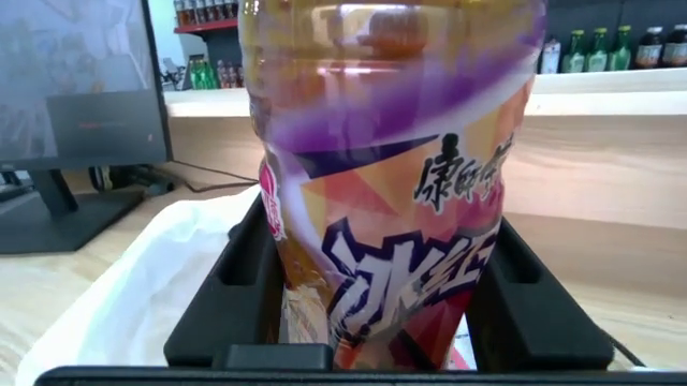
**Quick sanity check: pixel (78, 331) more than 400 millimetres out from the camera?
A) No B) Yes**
A) No

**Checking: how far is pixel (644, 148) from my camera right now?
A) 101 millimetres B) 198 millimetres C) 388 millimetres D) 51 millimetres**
C) 388 millimetres

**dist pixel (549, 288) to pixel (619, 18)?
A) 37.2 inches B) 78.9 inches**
B) 78.9 inches

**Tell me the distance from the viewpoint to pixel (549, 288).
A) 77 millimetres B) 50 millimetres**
A) 77 millimetres

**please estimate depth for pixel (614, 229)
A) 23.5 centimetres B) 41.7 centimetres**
B) 41.7 centimetres

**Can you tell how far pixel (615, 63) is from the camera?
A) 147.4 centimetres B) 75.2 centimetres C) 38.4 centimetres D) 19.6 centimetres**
A) 147.4 centimetres

